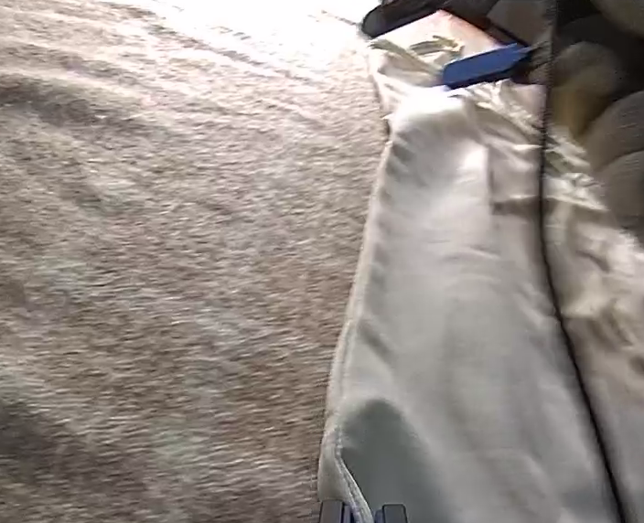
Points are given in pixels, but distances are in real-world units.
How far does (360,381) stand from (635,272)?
0.233 meters

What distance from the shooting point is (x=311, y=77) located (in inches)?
11.54

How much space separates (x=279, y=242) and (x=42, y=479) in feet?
0.354

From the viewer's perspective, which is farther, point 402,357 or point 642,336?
point 642,336

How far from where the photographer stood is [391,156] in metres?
0.238

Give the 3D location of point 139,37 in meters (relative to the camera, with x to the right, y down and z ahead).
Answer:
(-0.092, -0.118, 0.262)

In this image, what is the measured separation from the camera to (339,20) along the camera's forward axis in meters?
0.387

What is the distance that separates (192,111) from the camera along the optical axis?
226 millimetres

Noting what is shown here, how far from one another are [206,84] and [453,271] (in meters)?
0.139

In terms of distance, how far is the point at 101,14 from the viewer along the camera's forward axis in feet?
0.880

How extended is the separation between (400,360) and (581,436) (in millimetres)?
77

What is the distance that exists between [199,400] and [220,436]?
11 millimetres

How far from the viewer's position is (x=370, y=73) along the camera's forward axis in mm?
329

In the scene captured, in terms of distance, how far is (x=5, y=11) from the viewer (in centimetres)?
24.3

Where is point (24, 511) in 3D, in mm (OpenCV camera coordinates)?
(-64, 49, 98)

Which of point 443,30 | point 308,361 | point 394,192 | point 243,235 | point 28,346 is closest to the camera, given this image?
point 28,346

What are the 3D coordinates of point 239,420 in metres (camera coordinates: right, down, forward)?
(-0.021, 0.039, 0.135)

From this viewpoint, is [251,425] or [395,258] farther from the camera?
[395,258]

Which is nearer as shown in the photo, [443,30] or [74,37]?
[74,37]

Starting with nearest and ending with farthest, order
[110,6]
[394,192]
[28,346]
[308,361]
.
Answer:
1. [28,346]
2. [308,361]
3. [394,192]
4. [110,6]

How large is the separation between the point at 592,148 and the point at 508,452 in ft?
0.315

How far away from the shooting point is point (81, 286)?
5.70 inches

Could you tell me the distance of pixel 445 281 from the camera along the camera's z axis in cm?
19.4
